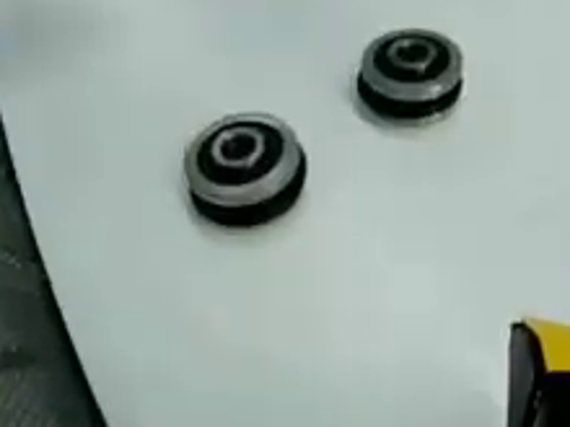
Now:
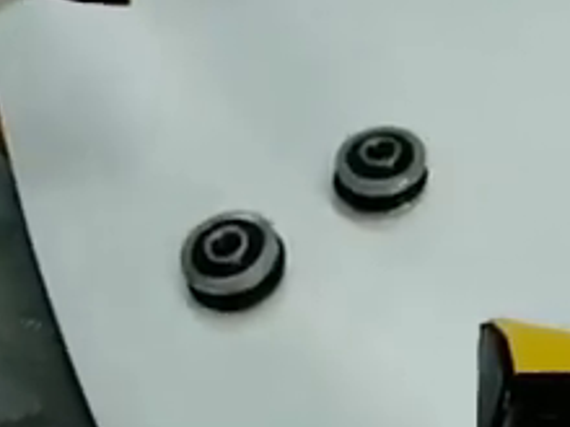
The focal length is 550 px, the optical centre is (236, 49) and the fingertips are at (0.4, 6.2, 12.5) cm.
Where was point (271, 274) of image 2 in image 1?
[289, 185]
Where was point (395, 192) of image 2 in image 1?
[426, 99]
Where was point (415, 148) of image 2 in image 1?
[451, 53]
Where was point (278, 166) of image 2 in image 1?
[292, 72]
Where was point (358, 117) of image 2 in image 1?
[380, 24]
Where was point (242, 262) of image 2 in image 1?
[256, 169]
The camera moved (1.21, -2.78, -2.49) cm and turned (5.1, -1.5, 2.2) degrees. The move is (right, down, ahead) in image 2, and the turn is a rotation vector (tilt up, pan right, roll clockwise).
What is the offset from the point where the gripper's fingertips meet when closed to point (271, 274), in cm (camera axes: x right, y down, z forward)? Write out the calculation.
Match in image 1: (289, 185)
Lens distortion: significant, but it mostly cancels in the depth
Without the rotation = (289, 185) rotated by (-5.1, 1.5, -2.2) degrees = (311, 236)
Shift in x = 311 − 271 = 40 px
Pixels from centre = 311 − 236 = 75 px
Depth = (focal length × move right − pixels from centre × move ahead) ÷ shift = (550 × 1.21 − 75 × (-2.49)) ÷ 40 = (665.5 − (-186.75)) ÷ 40 = 852.25 ÷ 40 = 21.3 cm
Right of the camera ≈ 1.4 cm
Down from the camera ≈ 9.3 cm
From the fingertips = (right, down, depth) − fingertips = (1.4, 9.3, 21.3) − (0.4, 6.2, 12.5) = (1.0, 3.1, 8.8) cm
Between the fingers? no
